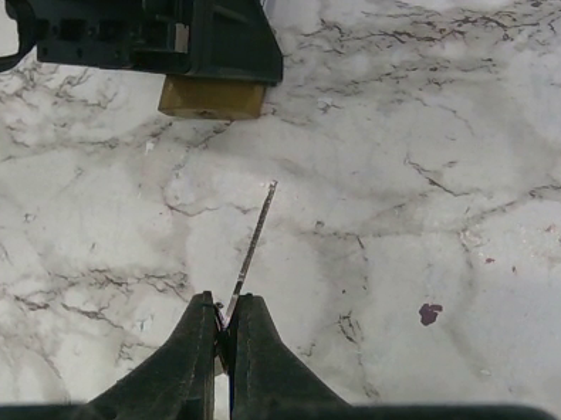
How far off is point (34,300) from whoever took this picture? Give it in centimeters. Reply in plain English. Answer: Looking through the camera, point (34,300) is about 31.7 cm away.
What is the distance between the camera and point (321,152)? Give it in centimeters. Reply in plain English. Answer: The distance between the lens and point (321,152) is 25.5 cm.
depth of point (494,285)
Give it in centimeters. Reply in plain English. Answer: Looking through the camera, point (494,285) is about 21.1 cm away.
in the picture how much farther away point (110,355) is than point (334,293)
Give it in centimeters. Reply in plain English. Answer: The difference in camera distance, point (110,355) minus point (334,293), is 4.6 cm.
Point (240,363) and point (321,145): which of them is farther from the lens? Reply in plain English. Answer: For point (240,363) versus point (321,145), the deeper object is point (321,145).
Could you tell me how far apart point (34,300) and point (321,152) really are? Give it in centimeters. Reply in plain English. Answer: The Euclidean distance from point (34,300) to point (321,152) measures 19.0 cm.
